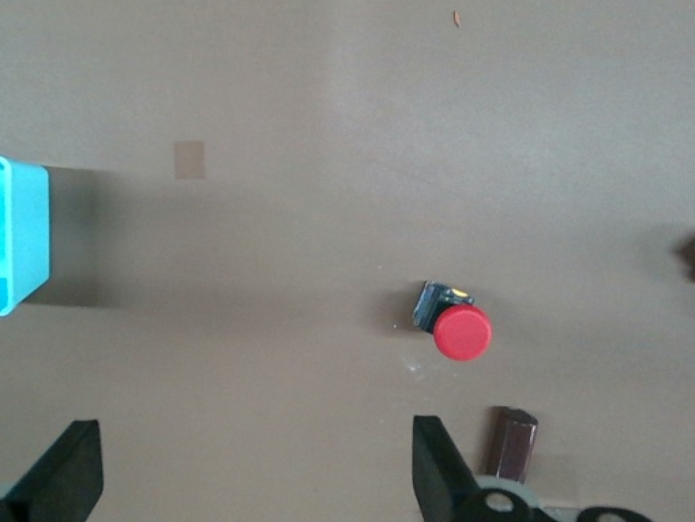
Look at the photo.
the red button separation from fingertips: 9 inches.
